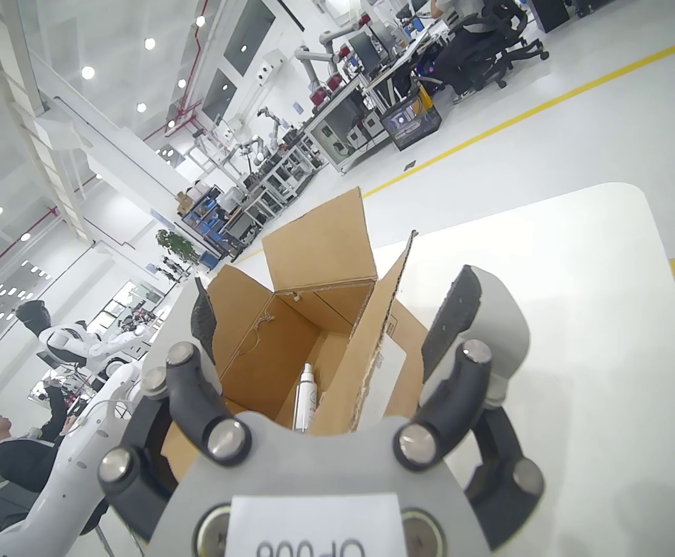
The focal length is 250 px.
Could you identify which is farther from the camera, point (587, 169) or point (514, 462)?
point (587, 169)

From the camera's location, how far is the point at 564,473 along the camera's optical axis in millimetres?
199

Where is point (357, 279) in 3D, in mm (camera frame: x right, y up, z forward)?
(40, -14, 342)

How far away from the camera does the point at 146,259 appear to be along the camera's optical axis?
620.7cm

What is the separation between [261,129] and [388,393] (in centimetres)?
672.3

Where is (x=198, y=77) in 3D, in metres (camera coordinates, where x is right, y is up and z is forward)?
(-3.120, 4.669, 5.909)

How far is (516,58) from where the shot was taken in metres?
2.032

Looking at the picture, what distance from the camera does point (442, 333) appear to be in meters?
0.093

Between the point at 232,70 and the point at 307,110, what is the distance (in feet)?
7.401

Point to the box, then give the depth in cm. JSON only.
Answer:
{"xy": [317, 275], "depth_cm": 41.4}

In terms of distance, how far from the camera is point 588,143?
1.105m

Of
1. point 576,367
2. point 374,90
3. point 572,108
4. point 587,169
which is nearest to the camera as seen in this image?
point 576,367

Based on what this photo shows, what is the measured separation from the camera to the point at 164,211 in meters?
5.211

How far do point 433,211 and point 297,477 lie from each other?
1.820 metres

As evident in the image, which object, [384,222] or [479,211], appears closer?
[479,211]

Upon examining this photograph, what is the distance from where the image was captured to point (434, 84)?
280.7 cm

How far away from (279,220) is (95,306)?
490.1cm

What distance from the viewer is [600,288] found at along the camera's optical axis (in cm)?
26.7
